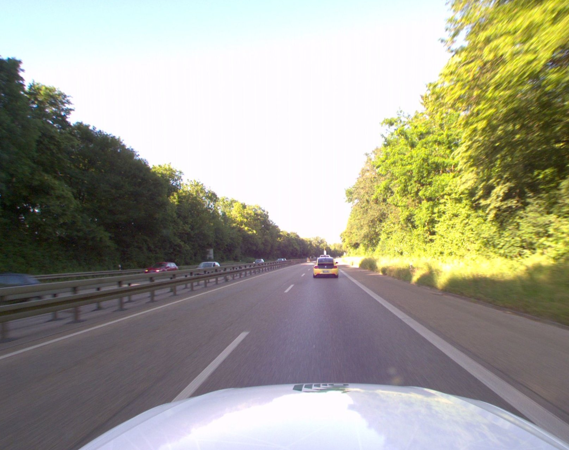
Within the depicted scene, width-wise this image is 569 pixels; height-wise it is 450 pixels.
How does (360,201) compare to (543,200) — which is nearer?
(543,200)

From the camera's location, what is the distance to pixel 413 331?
6436 millimetres

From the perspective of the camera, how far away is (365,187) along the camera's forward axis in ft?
170

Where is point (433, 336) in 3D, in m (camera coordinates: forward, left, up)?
(5.97, -2.79, -2.06)

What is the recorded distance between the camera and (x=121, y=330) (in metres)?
7.56

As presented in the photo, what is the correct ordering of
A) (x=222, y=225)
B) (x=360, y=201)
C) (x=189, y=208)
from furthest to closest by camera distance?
(x=222, y=225), (x=189, y=208), (x=360, y=201)

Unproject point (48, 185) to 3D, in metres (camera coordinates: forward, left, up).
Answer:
(29.48, 18.57, 2.95)

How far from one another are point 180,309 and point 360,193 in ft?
167

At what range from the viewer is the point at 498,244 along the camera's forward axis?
1523 cm

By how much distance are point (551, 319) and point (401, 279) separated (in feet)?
45.9

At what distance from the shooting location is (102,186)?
116ft

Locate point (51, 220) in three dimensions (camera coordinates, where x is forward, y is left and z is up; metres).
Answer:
(30.53, 19.10, 0.22)

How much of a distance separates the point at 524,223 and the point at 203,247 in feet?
223

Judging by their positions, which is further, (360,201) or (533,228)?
(360,201)

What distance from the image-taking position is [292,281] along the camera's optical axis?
2033 cm

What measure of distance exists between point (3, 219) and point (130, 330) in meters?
28.6

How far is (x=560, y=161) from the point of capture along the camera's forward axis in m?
13.6

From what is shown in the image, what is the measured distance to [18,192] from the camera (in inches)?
1130

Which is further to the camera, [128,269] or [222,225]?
[222,225]

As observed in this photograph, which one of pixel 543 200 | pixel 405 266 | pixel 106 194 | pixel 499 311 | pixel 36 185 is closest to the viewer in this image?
pixel 499 311

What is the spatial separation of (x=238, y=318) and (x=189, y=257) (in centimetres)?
5364

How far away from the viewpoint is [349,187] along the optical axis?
63.9m

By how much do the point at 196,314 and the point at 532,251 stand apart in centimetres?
1427
